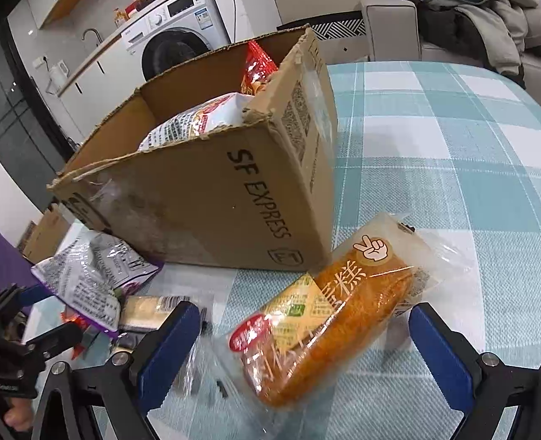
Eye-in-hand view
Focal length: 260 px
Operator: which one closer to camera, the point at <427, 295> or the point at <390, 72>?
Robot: The point at <427, 295>
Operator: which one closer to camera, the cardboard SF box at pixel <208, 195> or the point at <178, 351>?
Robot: The point at <178, 351>
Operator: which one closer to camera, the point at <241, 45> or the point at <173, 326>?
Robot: The point at <173, 326>
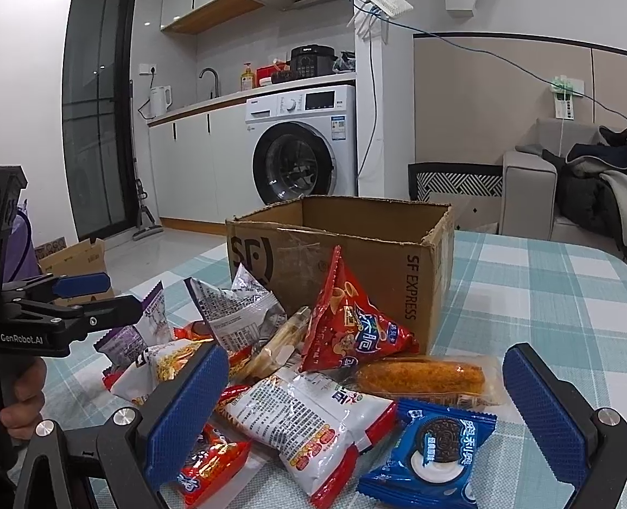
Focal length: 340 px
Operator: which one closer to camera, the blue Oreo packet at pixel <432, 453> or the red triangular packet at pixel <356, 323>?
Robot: The blue Oreo packet
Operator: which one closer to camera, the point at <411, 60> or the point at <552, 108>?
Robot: The point at <552, 108>
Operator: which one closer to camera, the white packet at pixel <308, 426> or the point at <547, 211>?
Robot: The white packet at pixel <308, 426>
